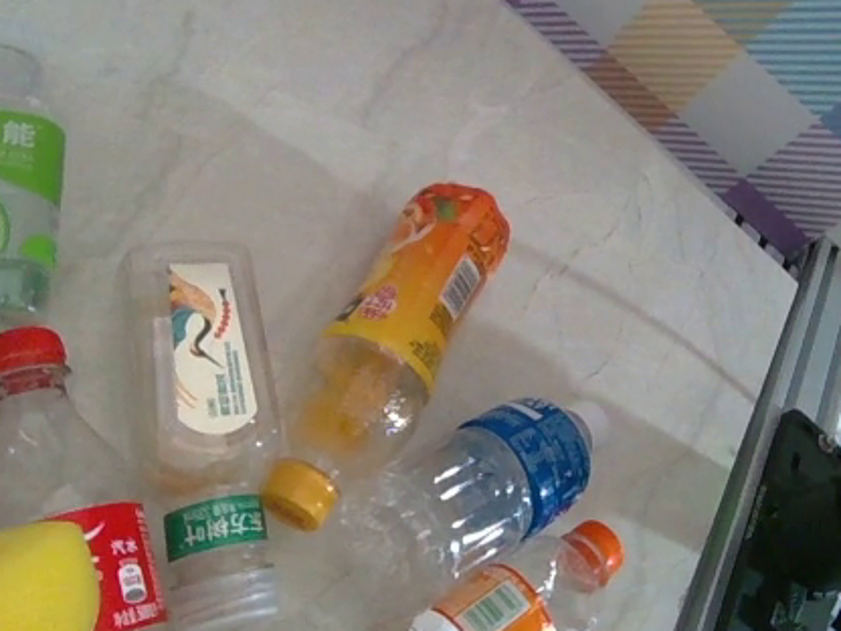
To grasp the cap at (300,492), the gripper must open about 0.029 m.
From the lens, the orange label at (447,241) is about 0.424 m away.
